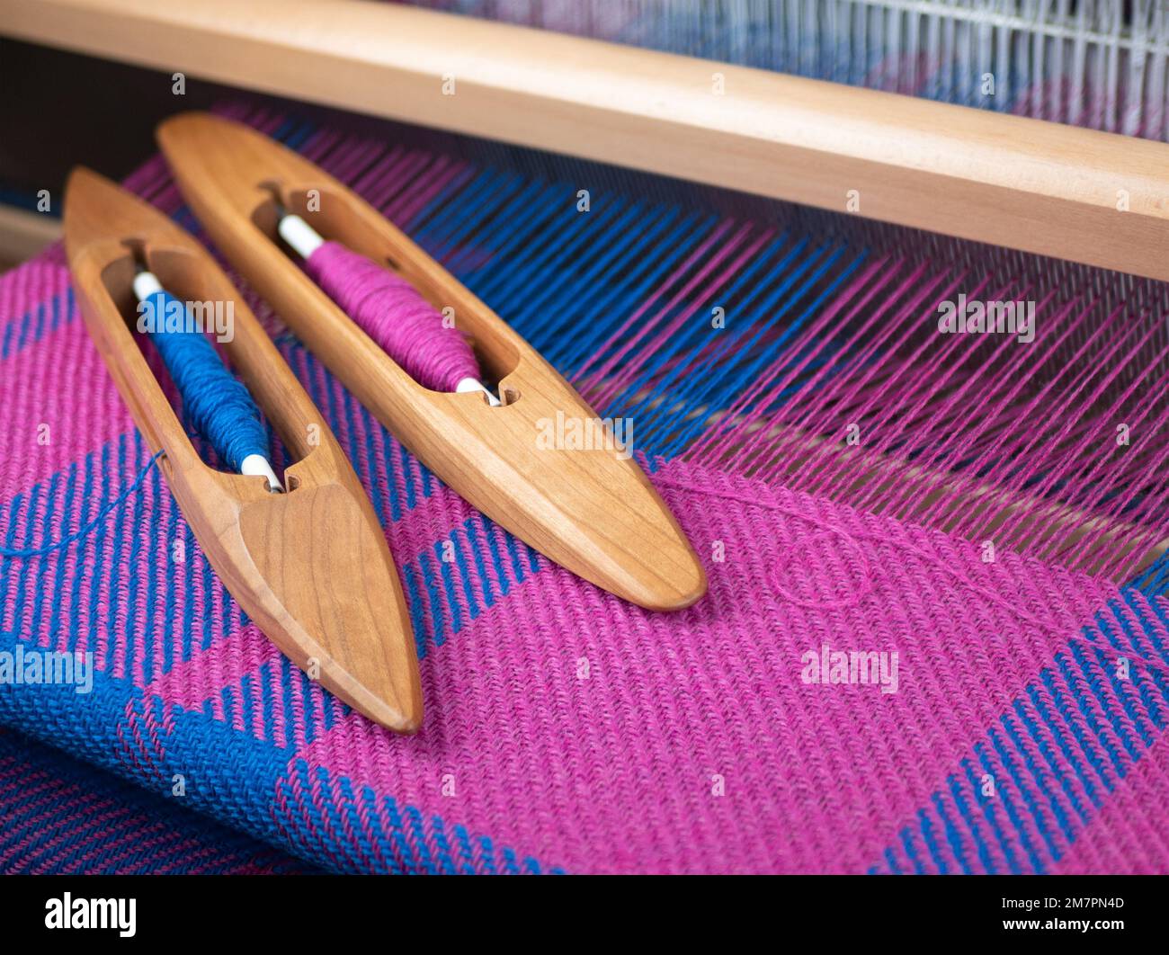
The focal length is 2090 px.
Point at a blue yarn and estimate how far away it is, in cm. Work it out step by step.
Location: (207, 387)
Endpoints: (151, 296), (265, 457)
Apparent size = √((265 − 151)² + (457 − 296)²) = 197 px
Physical size ≈ 7.5 cm
Depth = focal length × physical size / apparent size = 2090 × 7.5 / 197 = 79.6 cm
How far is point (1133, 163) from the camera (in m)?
0.75
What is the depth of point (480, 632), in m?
0.73
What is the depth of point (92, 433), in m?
0.83
